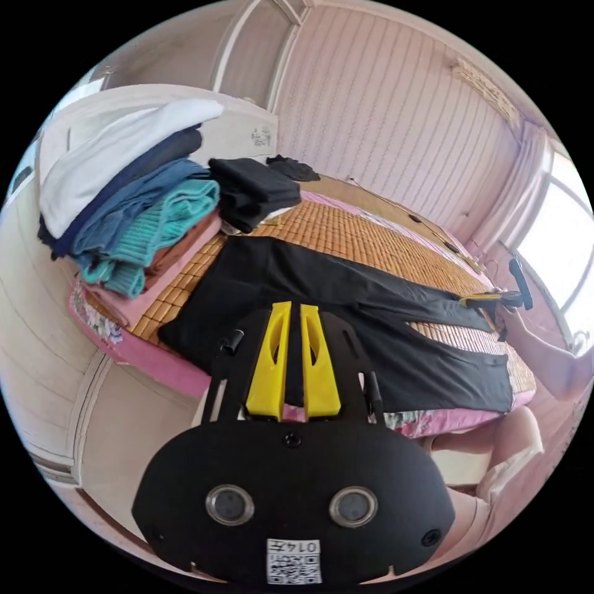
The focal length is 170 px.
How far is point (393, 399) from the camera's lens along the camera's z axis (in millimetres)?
287

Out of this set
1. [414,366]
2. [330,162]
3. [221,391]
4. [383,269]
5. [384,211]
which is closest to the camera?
[221,391]

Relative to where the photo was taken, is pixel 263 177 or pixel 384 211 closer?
pixel 263 177

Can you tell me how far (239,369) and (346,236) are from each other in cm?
72.0

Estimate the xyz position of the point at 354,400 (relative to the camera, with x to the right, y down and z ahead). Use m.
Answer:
(0.023, 0.040, 0.063)

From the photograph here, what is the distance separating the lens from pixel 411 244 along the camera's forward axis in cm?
87.1

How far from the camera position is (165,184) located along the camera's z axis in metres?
0.221

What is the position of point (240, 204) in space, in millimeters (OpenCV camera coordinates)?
(-149, -253, 391)

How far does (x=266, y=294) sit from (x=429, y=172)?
2480 millimetres

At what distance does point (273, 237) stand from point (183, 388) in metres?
0.465

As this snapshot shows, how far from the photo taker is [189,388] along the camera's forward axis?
26.0cm

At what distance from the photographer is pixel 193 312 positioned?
0.312 meters

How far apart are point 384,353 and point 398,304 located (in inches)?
7.28

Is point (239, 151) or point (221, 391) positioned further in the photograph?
point (239, 151)

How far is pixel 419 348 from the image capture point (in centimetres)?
37.8

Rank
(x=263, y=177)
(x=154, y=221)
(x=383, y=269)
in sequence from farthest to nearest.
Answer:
(x=383, y=269) → (x=263, y=177) → (x=154, y=221)

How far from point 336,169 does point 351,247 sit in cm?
175.7

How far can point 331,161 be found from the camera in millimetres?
1632

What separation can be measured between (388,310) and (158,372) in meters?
0.553

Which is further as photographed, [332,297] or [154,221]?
[332,297]

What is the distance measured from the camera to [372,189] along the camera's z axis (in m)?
1.767

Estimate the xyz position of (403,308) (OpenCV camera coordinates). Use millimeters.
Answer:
(304, 15, 455)

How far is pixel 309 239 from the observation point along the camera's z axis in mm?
593
